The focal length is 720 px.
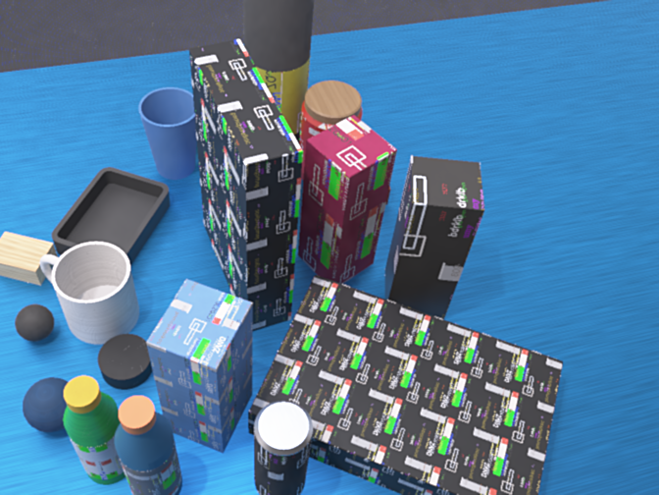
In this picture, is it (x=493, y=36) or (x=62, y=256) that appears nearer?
(x=62, y=256)

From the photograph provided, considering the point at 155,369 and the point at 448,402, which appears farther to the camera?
the point at 448,402

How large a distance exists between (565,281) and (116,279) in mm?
573

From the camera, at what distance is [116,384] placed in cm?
79.0

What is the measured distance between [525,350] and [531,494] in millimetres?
165

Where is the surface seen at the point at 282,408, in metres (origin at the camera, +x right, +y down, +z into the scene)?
(-0.043, 0.146, 0.656)

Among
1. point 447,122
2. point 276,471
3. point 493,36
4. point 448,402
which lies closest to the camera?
point 276,471

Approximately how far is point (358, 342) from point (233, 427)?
0.539 feet

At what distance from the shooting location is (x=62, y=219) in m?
0.909

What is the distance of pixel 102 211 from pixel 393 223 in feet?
1.290

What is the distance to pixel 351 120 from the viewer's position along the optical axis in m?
0.806

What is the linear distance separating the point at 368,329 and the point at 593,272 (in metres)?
0.344

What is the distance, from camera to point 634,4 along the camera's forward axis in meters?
1.383

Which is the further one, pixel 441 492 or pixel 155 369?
pixel 441 492

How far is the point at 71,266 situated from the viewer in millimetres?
823

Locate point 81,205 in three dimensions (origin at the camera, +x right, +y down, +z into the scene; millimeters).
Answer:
(-325, -55, 935)

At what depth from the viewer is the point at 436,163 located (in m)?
0.773

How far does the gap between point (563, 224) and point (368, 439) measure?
1.508 ft

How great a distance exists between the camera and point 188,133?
37.08 inches

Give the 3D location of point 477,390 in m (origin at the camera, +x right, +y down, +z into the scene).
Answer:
(0.158, 0.153, 0.778)

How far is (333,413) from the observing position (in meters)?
0.747

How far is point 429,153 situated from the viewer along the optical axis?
3.542 ft

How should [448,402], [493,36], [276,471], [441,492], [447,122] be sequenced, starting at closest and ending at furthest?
[276,471] → [441,492] → [448,402] → [447,122] → [493,36]
